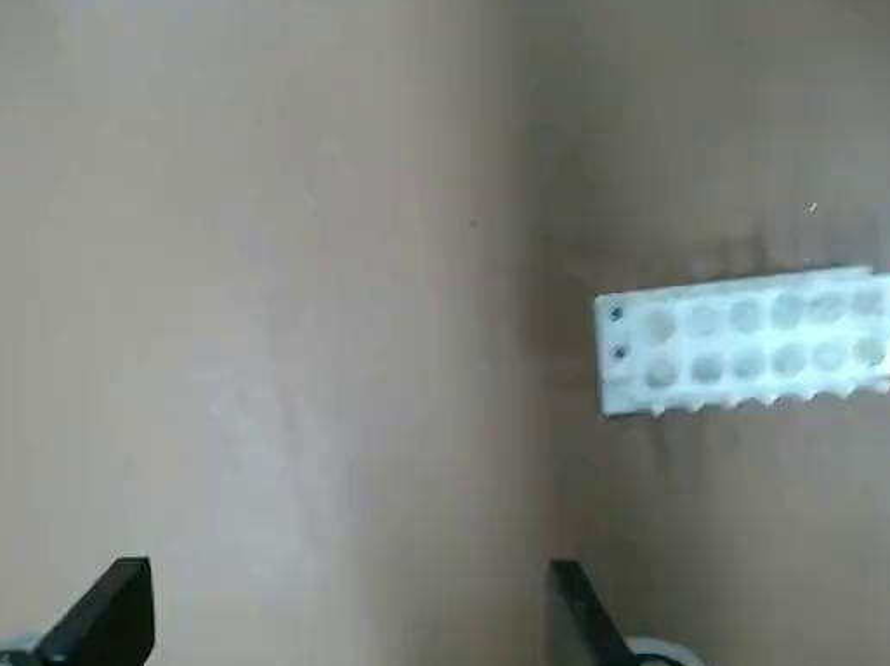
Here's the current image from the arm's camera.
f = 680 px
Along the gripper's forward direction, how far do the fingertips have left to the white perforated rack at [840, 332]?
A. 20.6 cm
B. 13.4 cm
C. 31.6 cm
C
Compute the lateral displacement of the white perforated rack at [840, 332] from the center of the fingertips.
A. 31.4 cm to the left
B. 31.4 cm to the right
B
